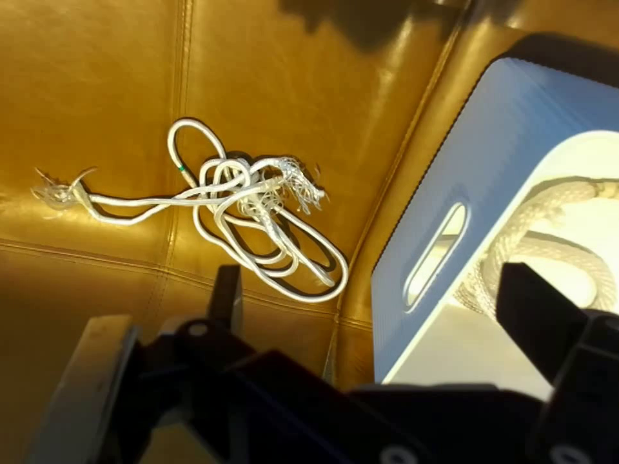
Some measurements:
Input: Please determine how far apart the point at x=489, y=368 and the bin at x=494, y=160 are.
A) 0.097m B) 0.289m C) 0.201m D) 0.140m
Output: B
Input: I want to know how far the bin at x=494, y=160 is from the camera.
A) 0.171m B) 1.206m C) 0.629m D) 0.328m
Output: D
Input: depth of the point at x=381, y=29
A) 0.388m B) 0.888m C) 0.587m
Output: A
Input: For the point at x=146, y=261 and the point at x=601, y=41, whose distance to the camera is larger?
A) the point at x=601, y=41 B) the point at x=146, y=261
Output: B
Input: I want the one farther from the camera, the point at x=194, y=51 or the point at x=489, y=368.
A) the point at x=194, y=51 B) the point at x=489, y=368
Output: B
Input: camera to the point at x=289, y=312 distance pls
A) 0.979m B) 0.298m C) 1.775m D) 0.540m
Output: D
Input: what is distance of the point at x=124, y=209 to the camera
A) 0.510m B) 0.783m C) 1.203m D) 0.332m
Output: A
